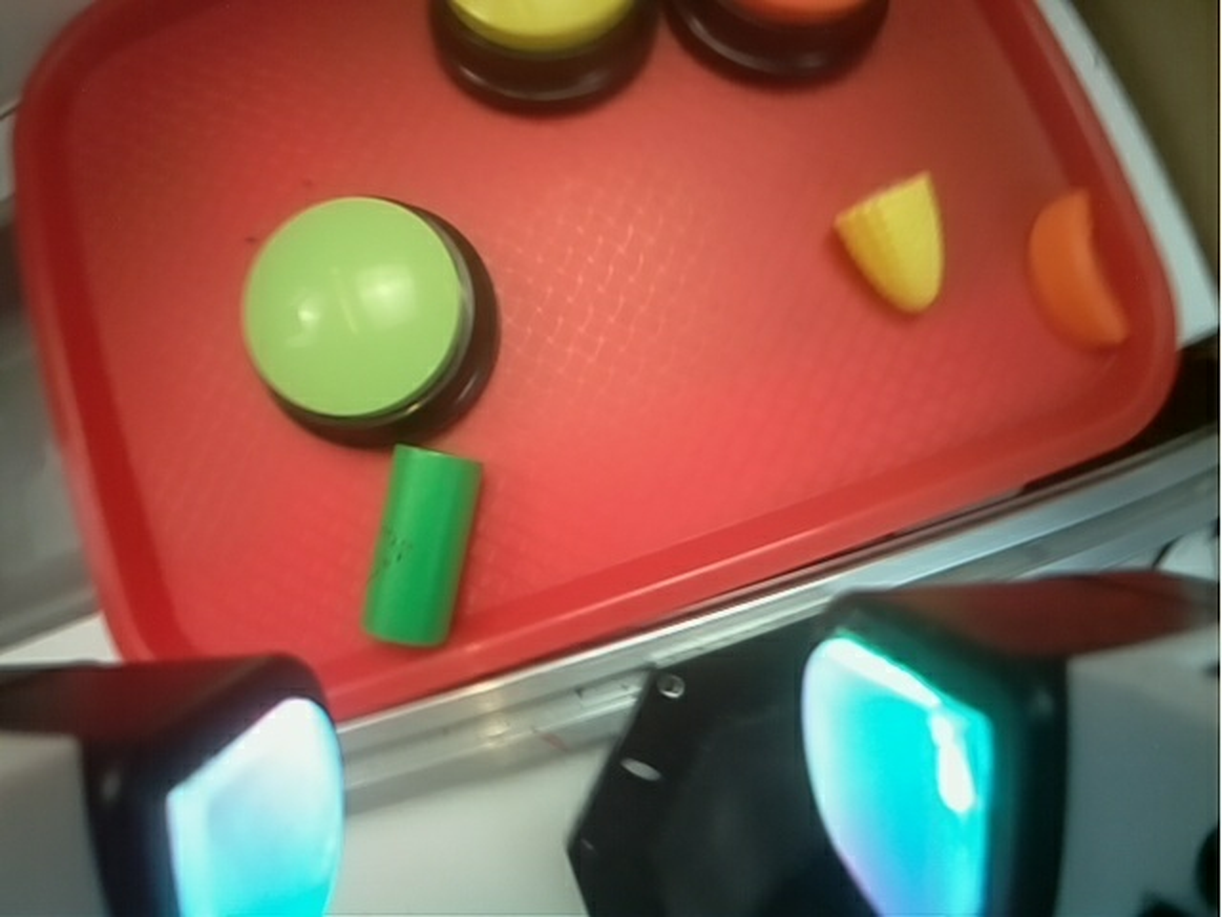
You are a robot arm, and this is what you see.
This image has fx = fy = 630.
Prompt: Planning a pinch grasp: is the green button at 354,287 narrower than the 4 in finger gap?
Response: Yes.

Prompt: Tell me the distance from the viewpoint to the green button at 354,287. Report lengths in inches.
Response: ~7.8 in.

